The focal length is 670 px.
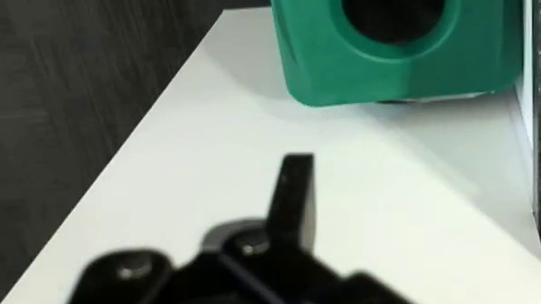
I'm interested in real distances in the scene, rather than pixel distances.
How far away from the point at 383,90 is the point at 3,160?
129.8cm

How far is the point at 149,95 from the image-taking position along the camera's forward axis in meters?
1.653

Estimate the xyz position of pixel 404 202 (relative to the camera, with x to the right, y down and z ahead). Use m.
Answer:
(0.144, 0.054, 0.708)

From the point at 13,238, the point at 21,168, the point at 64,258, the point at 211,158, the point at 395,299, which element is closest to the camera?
the point at 395,299

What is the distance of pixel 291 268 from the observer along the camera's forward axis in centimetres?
11.1

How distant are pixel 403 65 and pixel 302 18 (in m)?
0.133

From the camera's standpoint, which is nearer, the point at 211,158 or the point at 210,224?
the point at 210,224

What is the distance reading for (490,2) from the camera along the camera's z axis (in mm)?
728

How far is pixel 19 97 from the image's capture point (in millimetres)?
1721

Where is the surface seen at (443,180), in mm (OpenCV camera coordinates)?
(193, 33, 732)

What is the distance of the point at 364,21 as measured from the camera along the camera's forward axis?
0.805m

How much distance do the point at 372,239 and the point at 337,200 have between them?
0.078m

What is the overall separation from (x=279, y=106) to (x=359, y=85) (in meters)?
0.171

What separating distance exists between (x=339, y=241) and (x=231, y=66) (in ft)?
1.652

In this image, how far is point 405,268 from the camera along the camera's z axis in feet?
2.042

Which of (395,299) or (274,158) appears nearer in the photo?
(395,299)

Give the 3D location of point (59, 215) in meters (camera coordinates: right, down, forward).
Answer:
(-0.547, 0.163, 1.885)

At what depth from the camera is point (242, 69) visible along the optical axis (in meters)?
1.089

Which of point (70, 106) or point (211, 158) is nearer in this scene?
point (211, 158)

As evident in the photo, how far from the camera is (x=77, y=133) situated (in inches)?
68.64

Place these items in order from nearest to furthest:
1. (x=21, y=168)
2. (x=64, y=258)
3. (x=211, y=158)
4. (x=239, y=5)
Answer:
(x=64, y=258), (x=211, y=158), (x=239, y=5), (x=21, y=168)

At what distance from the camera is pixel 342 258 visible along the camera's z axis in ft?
2.130

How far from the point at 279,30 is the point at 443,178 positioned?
26.4 cm
